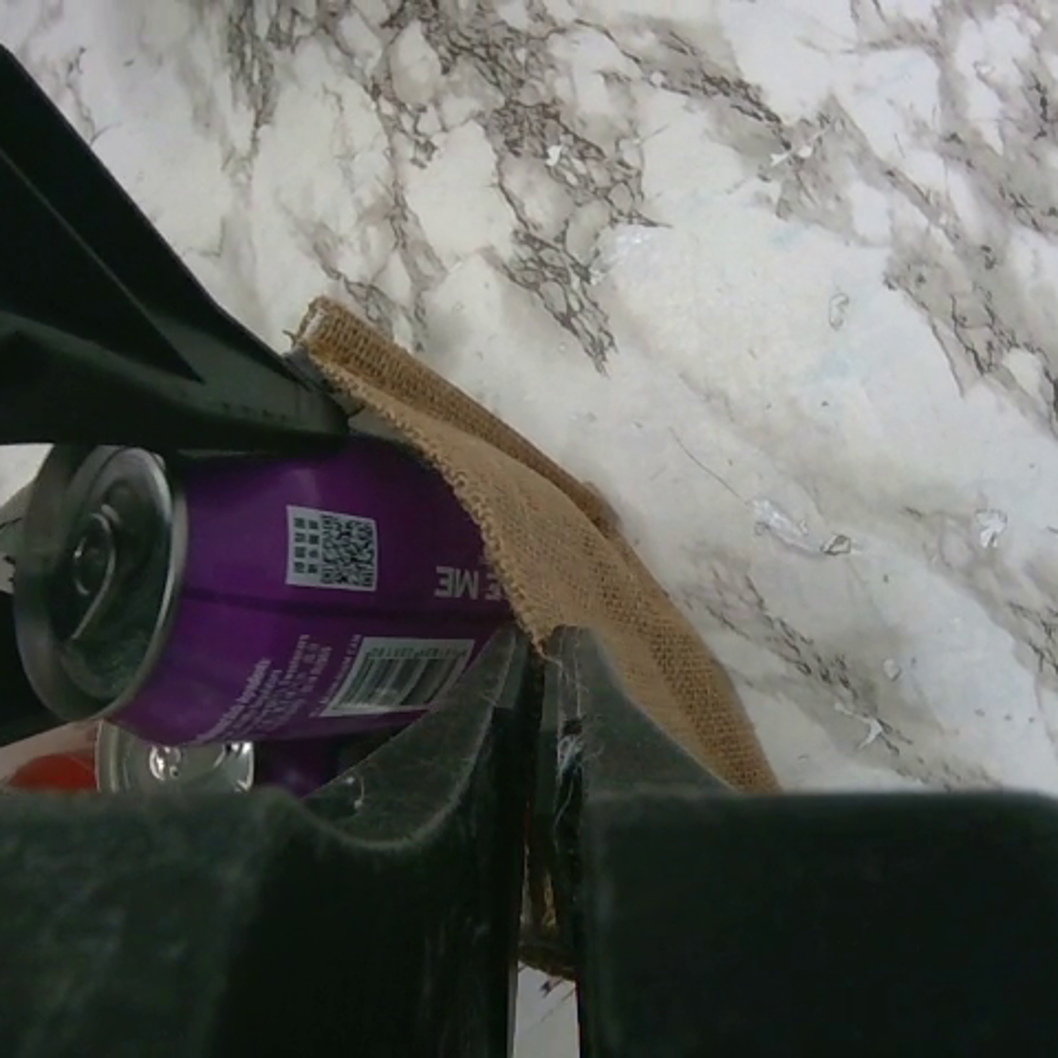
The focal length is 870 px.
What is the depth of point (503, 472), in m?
0.187
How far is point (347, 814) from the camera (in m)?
0.070
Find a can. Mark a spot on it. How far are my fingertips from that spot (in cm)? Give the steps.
Where the fingertips would meet: at (544, 639), depth ~ 14.9 cm
Can: at (206, 600), depth ~ 13.3 cm
Ahead = object depth - fingertip depth = 13.3 - 14.9 = -1.6 cm
Right of the fingertips ~ -5.2 cm
Down from the fingertips ~ -0.8 cm
Straight-line distance = sqrt(ahead**2 + right**2 + down**2) = sqrt((-1.6)**2 + (-5.2)**2 + (-0.8)**2) = 5.5 cm
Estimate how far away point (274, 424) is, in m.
0.138
